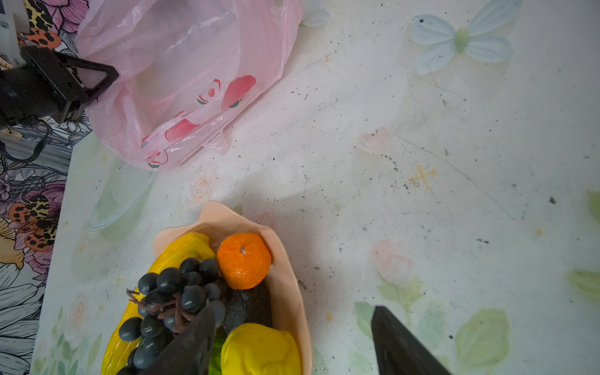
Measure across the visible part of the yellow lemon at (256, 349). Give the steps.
Real span ≈ 6.3 cm
Edge pixels: (222, 349), (297, 349)
Span in the image = 297 - 222 = 75 px
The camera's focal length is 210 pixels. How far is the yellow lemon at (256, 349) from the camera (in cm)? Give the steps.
Distance from the camera = focal length * real span / span in the image = 210 * 6.3 / 75 = 17.6 cm
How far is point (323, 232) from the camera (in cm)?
25.2
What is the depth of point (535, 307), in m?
0.167
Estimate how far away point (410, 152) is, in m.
0.232
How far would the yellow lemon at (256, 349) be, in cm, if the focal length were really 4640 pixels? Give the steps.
Distance from the camera = focal length * real span / span in the image = 4640 * 6.3 / 75 = 389.8 cm
